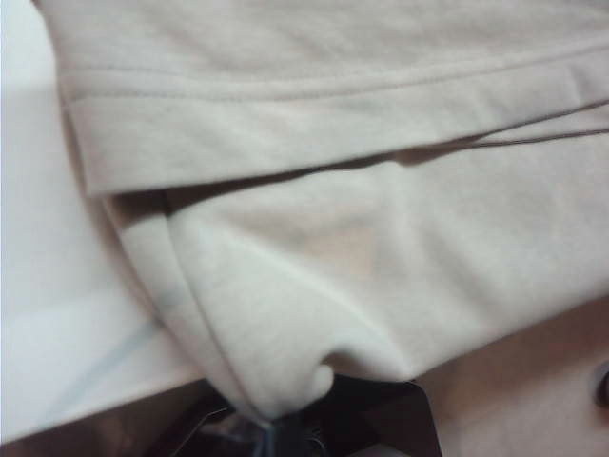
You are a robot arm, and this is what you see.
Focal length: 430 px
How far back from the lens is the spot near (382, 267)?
129 mm
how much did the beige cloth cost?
can't tell from the photo
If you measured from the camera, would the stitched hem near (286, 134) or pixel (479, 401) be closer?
the stitched hem near (286, 134)
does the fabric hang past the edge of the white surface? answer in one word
yes
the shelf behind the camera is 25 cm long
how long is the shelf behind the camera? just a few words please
25 cm long
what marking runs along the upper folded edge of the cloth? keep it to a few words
a line of stitching
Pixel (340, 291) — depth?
120 mm
